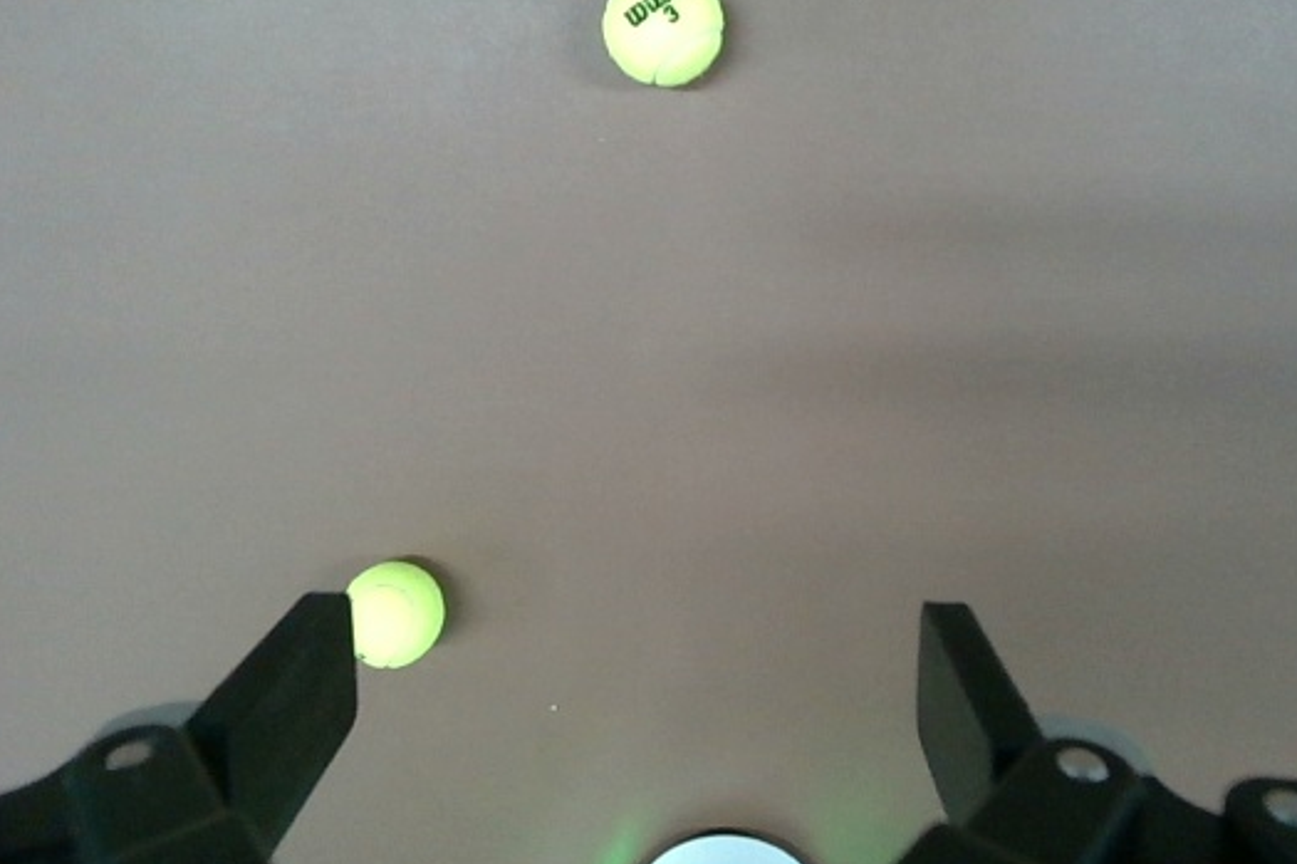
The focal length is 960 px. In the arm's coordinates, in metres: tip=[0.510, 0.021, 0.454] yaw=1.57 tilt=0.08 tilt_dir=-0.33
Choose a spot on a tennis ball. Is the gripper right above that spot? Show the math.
Tennis ball: pixel (659, 16)
Where the gripper would land: (702, 270)
Offset right in the image ≈ -0.019 m
Offset up in the image ≈ 0.151 m
Image right, in the arm's axes = (cos(yaw), sin(yaw)) = (cos(1.57), sin(1.57)) = (0.001, 1.000)
Image up, in the arm's axes = (-sin(yaw), cos(yaw)) = (-1.000, 0.001)
Move = offset right × image right + offset up × image up = -0.019 × (0.001, 1.000) + 0.151 × (-1.000, 0.001) = (-0.151, -0.019) m
New position = tip + move = (0.510, 0.021) + (-0.151, -0.019) = (0.359, 0.002) m
Length of the move = √((-0.151)² + (-0.019)²) = 0.152 m
Lined up (within 0.02 m)? 0.152 ≥ 0.02, so no
